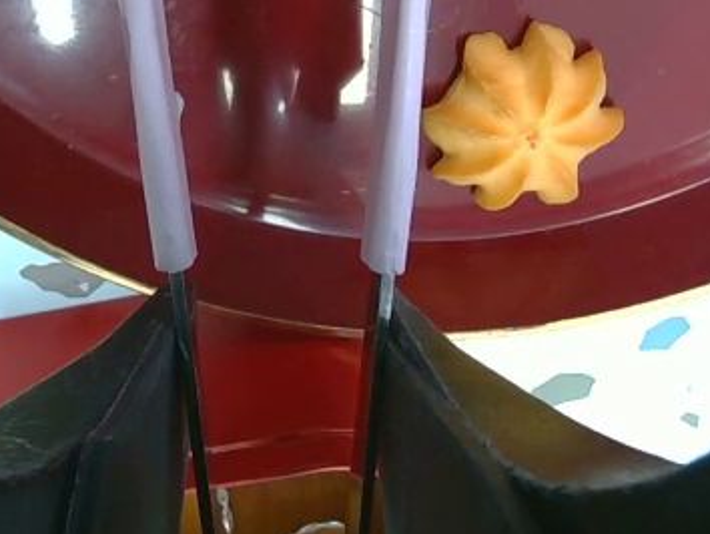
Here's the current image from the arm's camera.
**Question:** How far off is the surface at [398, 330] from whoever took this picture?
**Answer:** 12.1 cm

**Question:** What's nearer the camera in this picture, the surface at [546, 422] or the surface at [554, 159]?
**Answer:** the surface at [546, 422]

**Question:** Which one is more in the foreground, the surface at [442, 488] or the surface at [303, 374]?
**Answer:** the surface at [442, 488]

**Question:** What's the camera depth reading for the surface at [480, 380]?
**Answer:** 10.1 cm

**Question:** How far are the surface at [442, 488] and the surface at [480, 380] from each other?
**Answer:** 2.2 cm

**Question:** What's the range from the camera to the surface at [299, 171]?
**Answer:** 18.0 cm

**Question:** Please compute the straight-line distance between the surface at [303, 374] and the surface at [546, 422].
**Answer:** 9.3 cm

